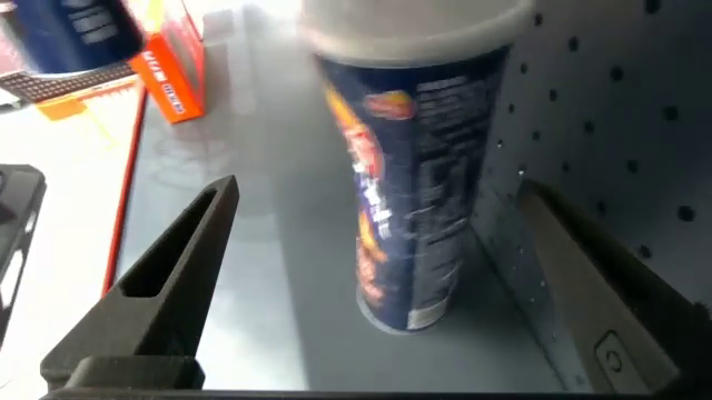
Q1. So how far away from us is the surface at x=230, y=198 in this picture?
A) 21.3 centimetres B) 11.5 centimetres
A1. B

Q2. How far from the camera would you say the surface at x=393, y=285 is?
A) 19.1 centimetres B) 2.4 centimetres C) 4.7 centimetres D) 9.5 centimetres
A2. A

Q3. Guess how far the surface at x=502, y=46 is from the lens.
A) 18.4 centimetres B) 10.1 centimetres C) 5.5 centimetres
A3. B

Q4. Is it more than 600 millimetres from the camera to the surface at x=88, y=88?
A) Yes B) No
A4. A

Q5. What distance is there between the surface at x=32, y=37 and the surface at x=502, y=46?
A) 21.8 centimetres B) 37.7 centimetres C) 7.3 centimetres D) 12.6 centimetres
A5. A

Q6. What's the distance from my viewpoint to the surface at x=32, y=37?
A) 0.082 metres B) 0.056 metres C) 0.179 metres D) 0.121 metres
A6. C

